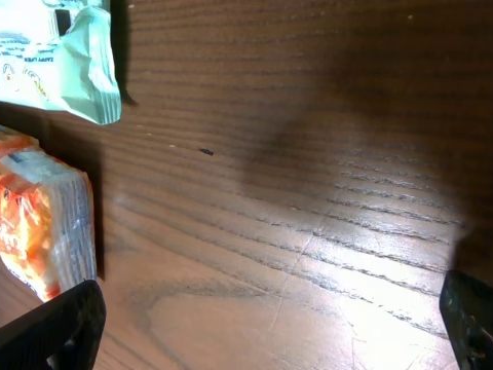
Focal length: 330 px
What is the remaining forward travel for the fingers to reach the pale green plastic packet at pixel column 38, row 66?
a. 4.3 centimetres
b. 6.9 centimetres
b

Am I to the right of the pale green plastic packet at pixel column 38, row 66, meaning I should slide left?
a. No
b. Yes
b

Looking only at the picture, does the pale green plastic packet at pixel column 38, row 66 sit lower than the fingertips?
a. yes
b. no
b

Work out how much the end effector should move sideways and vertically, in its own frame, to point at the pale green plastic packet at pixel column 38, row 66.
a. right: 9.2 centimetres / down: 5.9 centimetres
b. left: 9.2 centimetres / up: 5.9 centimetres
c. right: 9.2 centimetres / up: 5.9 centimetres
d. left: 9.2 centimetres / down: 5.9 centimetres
b

